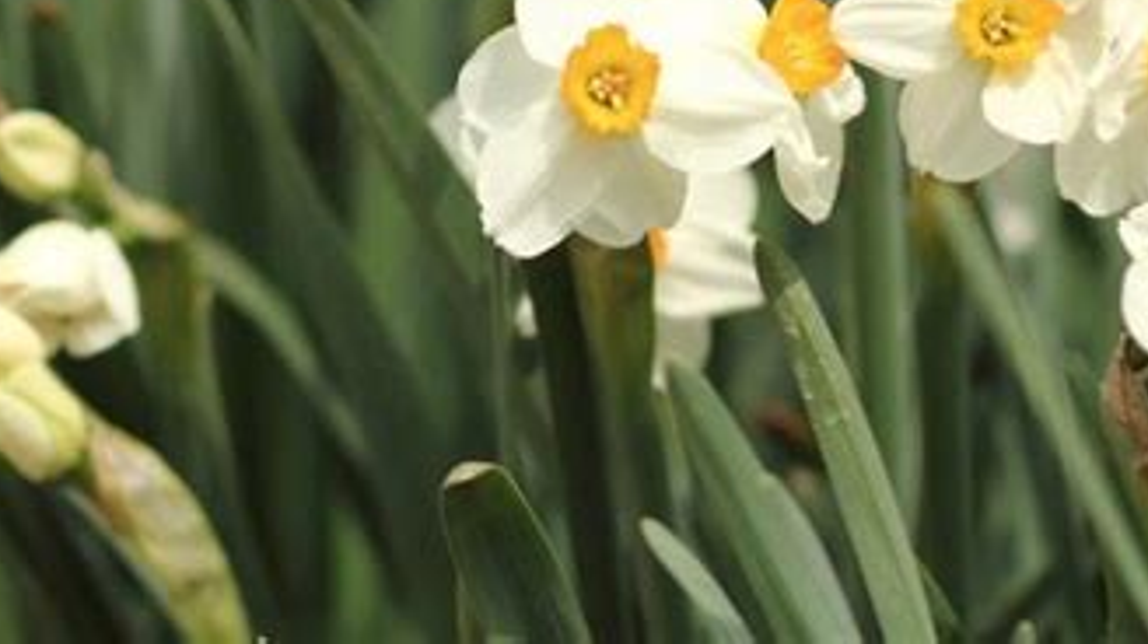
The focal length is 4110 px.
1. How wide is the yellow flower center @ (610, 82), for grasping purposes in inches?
0.5
